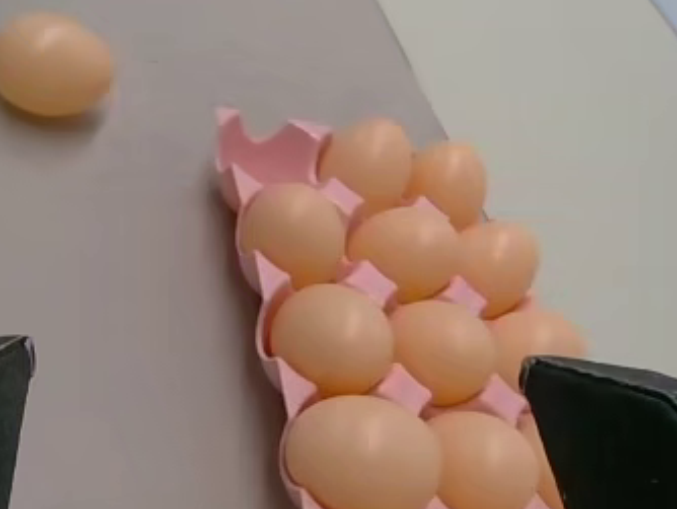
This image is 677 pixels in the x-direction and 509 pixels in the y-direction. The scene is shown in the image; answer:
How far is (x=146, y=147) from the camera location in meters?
0.337

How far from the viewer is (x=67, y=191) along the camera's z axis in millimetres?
298

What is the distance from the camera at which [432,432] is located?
0.902 ft

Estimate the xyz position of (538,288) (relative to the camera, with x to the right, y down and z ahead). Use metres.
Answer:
(0.099, 0.018, 0.417)

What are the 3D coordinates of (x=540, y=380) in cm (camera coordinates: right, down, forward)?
(2.5, 1.6, 10.3)

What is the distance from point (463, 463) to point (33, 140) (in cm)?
19.9

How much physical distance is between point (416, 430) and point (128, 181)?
0.154 m

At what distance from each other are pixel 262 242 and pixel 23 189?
9.1 cm

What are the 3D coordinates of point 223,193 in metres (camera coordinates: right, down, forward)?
(-0.047, -0.025, 0.332)

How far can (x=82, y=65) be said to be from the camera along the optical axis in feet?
0.999

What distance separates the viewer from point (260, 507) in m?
0.259

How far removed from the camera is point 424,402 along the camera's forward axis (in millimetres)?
282

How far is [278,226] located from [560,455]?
0.202 metres

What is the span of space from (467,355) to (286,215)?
0.267ft

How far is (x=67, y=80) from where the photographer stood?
30.1cm

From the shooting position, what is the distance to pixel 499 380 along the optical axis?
12.18 inches

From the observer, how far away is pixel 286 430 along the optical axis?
0.823 ft

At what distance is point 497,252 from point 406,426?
12.1cm
